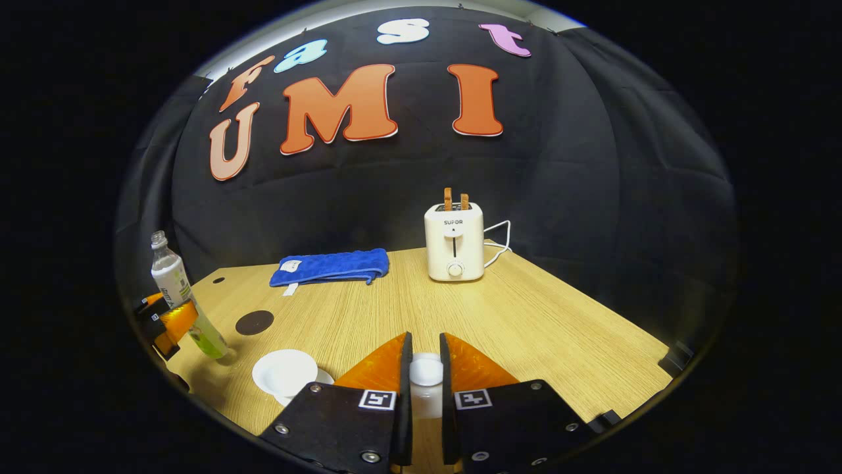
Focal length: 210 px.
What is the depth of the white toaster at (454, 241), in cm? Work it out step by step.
Actual span ≈ 12.3 cm
Edges: (425, 242), (482, 241)
Apparent span = √((482 - 425)² + (242 - 241)²) = 57 px
Depth = focal length × actual span / apparent span = 210 × 12.3 / 57 = 45.3 cm
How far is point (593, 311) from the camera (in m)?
0.254
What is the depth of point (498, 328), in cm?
28.0
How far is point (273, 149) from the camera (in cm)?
51.5
